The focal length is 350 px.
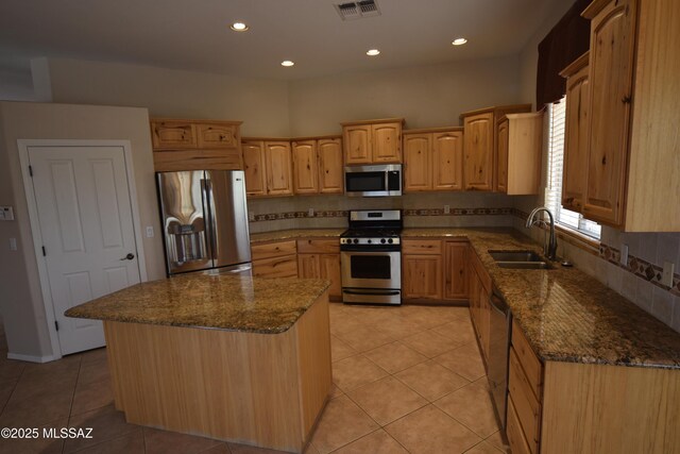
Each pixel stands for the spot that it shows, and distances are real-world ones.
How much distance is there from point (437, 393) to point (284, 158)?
3433 millimetres

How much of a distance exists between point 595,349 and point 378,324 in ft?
8.77

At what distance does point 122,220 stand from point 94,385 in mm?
1582

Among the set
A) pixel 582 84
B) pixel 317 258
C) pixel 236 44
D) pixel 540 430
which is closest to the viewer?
pixel 540 430

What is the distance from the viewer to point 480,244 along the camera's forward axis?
140 inches

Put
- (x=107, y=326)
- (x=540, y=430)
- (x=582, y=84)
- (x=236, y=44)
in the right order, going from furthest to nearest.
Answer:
(x=236, y=44) > (x=107, y=326) > (x=582, y=84) > (x=540, y=430)

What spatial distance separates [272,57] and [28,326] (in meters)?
3.73

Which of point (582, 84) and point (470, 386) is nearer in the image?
point (582, 84)

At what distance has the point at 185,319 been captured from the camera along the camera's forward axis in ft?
6.34

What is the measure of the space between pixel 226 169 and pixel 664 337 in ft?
13.0

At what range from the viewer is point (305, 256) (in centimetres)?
469

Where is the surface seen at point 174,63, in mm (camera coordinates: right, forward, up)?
(-1904, 4051, 1886)

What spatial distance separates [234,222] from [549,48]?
344 centimetres

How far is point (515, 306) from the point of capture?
1.88 meters

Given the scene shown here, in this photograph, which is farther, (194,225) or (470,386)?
(194,225)

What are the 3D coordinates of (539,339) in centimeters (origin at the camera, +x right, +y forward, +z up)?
(85, 150, -48)

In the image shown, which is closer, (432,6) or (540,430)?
(540,430)

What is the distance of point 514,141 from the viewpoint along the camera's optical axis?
3.37m

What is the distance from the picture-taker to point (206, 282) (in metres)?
2.65

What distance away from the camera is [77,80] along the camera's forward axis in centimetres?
376

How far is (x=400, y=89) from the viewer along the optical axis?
4.71 m

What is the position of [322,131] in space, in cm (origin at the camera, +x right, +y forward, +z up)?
(-25, 505, 137)

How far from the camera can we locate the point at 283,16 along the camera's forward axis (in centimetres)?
297
